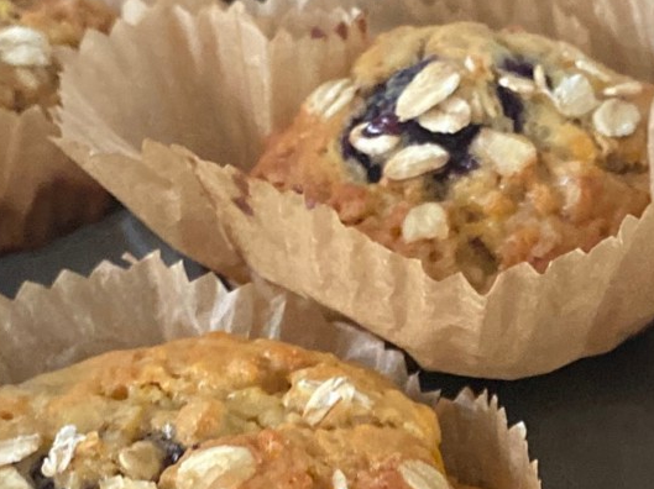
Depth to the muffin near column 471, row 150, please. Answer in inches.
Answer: 10.0 in
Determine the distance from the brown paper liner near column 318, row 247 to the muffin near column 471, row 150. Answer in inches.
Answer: 1.1 in
